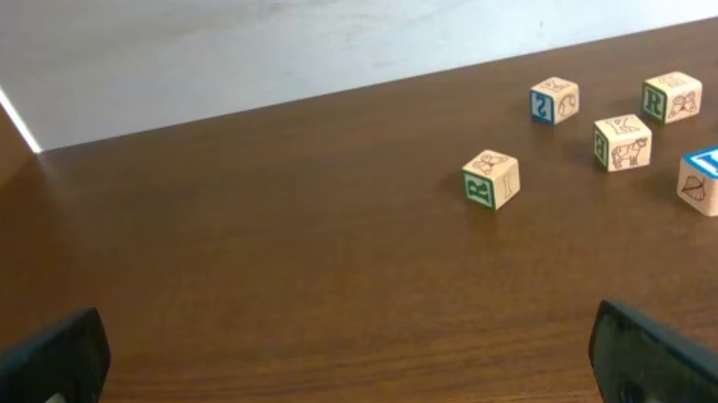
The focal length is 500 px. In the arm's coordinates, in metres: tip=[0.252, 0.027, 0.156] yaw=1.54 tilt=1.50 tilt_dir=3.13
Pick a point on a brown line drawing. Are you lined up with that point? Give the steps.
Brown line drawing: pixel (694, 186)
Where the gripper would land, going straight down: below the picture
Offset right in the picture ≈ 0.194 m
Offset up in the picture ≈ 0.203 m
Picture right, in the arm's axes = (cos(yaw), sin(yaw)) = (cos(1.54), sin(1.54)) = (0.031, 1.000)
Picture up, in the arm's axes = (-sin(yaw), cos(yaw)) = (-1.000, 0.031)
Move = offset right * picture right + offset up * picture up = 0.194 * (0.031, 1.000) + 0.203 * (-1.000, 0.031) = (-0.197, 0.200) m
Goal = tip + move = (0.252, 0.027) + (-0.197, 0.200) = (0.055, 0.227) m
Distance to move = sqrt((-0.197)^2 + 0.200^2) = 0.281 m
Lined up (within 0.02 m)? 0.281 >= 0.02, so no
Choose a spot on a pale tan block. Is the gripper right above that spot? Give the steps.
Pale tan block: pixel (492, 172)
Where the gripper would land, going straight down: below the picture
Offset right in the picture ≈ 0.072 m
Offset up in the picture ≈ 0.241 m
Picture right, in the arm's axes = (cos(yaw), sin(yaw)) = (cos(1.54), sin(1.54)) = (0.031, 1.000)
Picture up, in the arm's axes = (-sin(yaw), cos(yaw)) = (-1.000, 0.031)
Move = offset right * picture right + offset up * picture up = 0.072 * (0.031, 1.000) + 0.241 * (-1.000, 0.031) = (-0.239, 0.079) m
Goal = tip + move = (0.252, 0.027) + (-0.239, 0.079) = (0.013, 0.106) m
Distance to move = sqrt((-0.239)^2 + 0.079^2) = 0.252 m
Lined up (within 0.02 m)? 0.252 >= 0.02, so no
